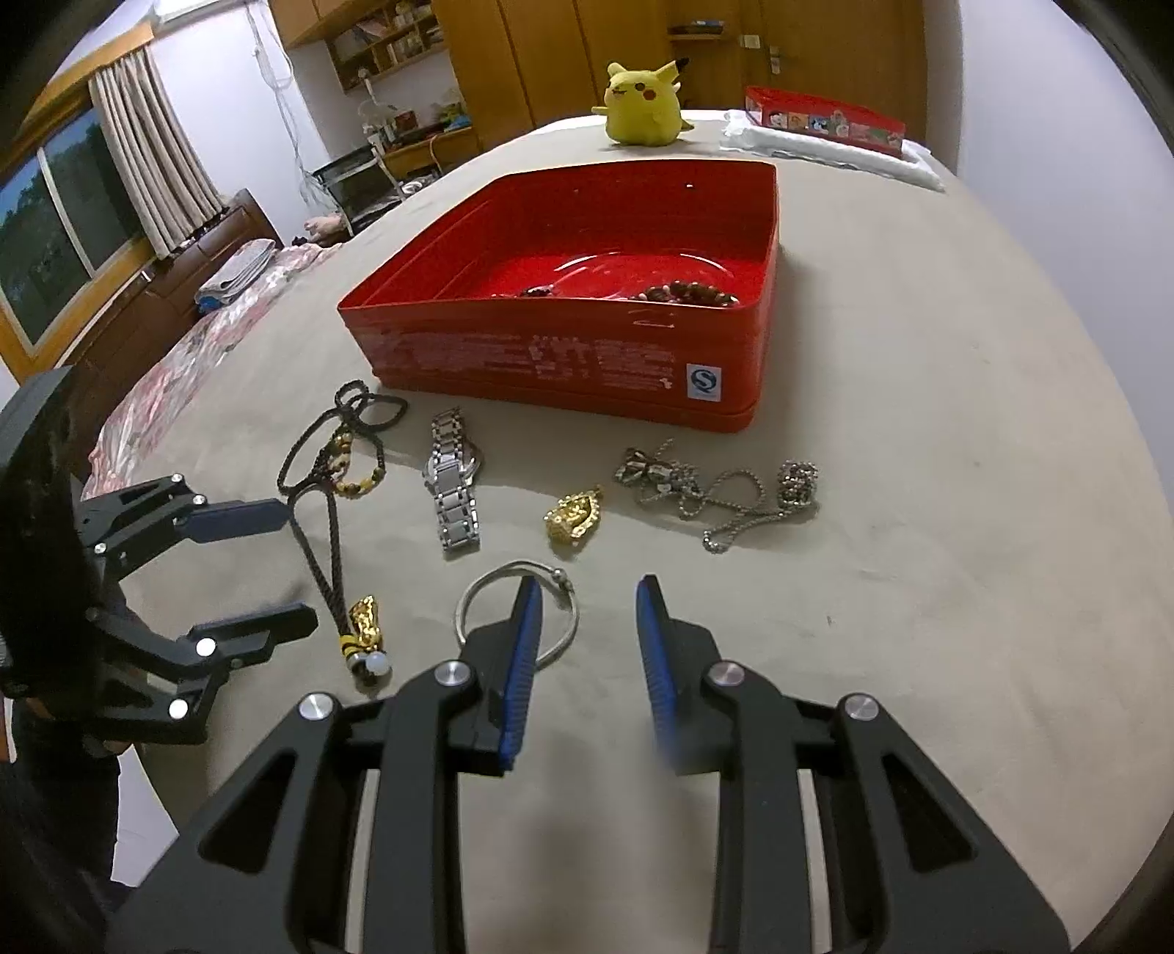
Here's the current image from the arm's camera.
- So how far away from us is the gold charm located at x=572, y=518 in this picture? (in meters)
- 0.184 m.
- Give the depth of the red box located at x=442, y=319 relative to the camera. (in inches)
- 8.2 in.
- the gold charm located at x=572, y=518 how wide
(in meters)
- 0.024 m.
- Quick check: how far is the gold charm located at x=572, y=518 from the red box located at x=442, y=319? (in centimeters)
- 12.1 cm.
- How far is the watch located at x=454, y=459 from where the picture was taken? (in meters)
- 0.217 m.
